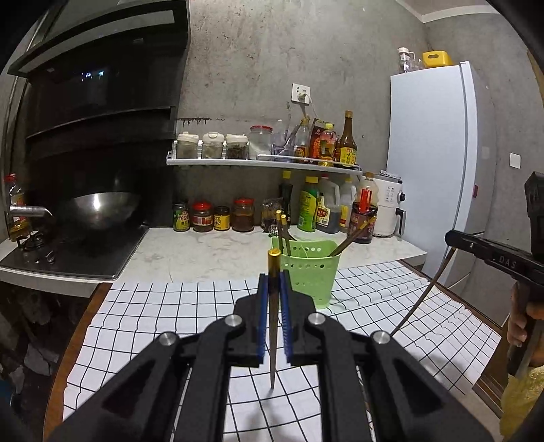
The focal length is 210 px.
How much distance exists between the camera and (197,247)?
0.676 meters

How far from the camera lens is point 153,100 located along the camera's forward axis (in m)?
0.588

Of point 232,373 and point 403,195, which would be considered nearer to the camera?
point 232,373

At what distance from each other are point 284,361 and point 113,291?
413mm

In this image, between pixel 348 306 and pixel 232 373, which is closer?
pixel 232 373

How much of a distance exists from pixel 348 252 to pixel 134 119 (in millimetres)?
964

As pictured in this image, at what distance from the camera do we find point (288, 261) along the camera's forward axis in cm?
38.4

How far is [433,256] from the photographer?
748 millimetres

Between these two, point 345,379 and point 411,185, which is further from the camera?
point 411,185

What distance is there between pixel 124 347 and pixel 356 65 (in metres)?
1.377

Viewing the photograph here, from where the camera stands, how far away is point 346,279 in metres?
0.549

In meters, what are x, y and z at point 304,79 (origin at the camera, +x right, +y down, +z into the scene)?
(0.150, -0.679, 0.763)

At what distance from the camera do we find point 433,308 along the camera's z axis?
400 mm

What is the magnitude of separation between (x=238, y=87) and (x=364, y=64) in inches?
28.08

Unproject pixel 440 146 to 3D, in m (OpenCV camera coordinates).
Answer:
(0.758, -0.370, 0.658)

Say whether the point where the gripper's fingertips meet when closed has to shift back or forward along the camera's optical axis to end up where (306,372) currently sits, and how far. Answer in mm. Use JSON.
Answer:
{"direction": "forward", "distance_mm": 139}

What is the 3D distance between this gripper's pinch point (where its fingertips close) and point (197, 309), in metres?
0.324

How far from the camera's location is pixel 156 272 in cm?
49.9

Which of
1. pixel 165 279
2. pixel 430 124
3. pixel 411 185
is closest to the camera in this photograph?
pixel 165 279

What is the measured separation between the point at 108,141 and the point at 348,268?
1.007 metres

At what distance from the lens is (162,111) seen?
0.623 metres

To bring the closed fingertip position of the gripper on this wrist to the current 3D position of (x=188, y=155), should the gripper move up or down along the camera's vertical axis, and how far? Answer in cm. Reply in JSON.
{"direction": "up", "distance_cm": 29.4}

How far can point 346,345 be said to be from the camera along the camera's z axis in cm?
6.3

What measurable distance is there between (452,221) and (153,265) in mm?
1124

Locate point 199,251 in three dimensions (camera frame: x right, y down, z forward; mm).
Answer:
(-234, 73, 648)

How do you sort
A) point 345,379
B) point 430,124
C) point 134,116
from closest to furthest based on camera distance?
point 345,379
point 134,116
point 430,124

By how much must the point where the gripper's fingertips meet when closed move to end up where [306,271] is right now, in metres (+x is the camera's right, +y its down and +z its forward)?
(0.068, 0.046, 0.265)
